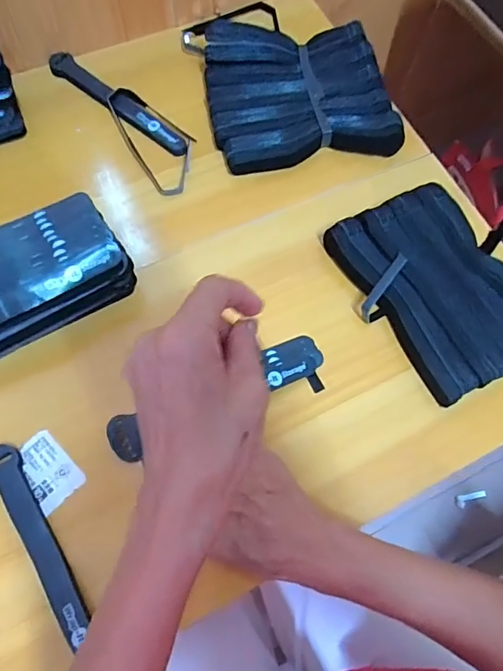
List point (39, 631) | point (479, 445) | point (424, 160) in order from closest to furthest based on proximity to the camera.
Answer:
1. point (39, 631)
2. point (479, 445)
3. point (424, 160)

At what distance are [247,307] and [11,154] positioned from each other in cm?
39.8

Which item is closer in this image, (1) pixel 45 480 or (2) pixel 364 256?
(1) pixel 45 480

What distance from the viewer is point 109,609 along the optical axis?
217 mm

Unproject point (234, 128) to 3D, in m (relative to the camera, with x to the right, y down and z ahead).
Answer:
(-0.019, -0.226, 0.513)

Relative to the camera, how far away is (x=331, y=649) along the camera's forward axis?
0.433m

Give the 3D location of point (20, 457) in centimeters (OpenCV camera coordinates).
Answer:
(-19.0, 10.0, 38.6)

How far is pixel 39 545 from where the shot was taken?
1.188ft

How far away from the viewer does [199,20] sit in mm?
590

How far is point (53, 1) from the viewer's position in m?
0.515

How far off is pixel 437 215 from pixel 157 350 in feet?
1.221

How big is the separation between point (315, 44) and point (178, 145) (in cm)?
21.0

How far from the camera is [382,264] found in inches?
17.59

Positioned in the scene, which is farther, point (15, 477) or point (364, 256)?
point (364, 256)

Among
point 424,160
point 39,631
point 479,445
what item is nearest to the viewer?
point 39,631

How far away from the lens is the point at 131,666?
20.7cm

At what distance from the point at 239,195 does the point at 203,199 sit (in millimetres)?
41

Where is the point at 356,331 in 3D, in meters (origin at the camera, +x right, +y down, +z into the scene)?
(0.101, -0.004, 0.453)

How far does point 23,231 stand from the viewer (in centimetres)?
39.5

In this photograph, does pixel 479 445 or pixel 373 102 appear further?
pixel 373 102

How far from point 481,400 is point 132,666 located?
1.173 ft

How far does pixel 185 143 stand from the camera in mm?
510

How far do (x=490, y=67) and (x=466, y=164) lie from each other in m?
0.146
